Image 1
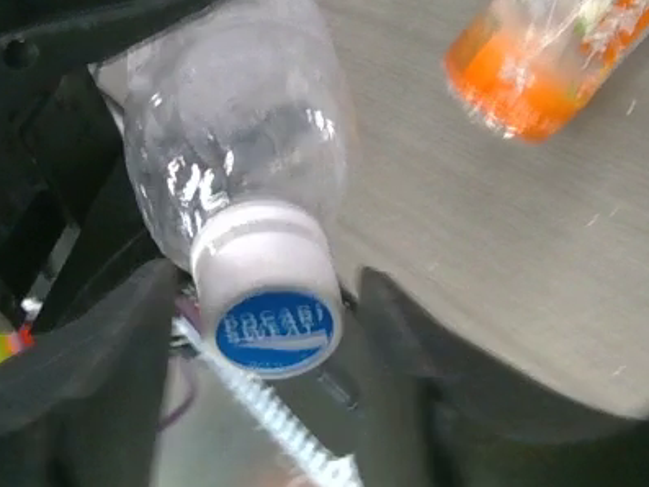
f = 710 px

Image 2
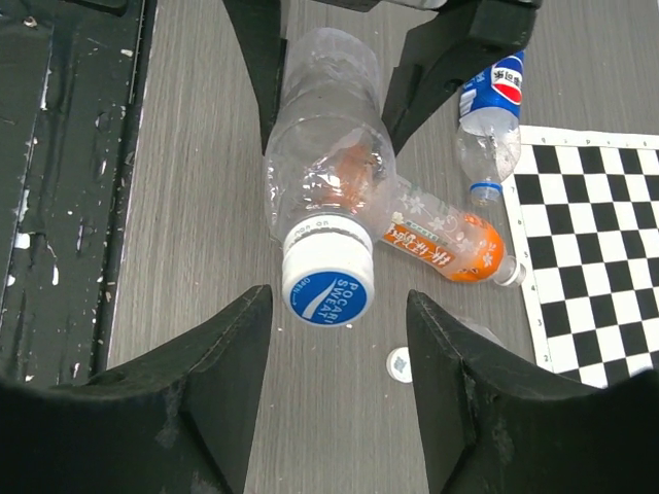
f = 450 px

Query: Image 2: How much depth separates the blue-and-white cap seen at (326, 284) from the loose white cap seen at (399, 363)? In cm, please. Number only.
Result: 26
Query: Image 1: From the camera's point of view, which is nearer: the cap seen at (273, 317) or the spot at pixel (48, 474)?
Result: spot at pixel (48, 474)
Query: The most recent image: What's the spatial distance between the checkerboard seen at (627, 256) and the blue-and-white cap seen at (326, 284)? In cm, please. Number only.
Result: 53
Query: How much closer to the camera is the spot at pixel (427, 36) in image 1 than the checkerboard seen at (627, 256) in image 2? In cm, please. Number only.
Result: 12
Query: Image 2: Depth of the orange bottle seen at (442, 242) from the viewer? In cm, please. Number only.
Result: 38
